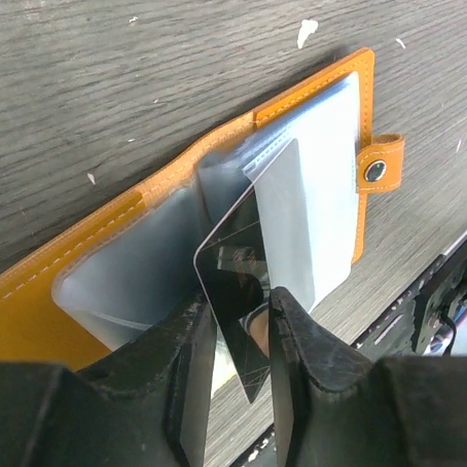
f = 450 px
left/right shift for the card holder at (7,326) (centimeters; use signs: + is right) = -5.2
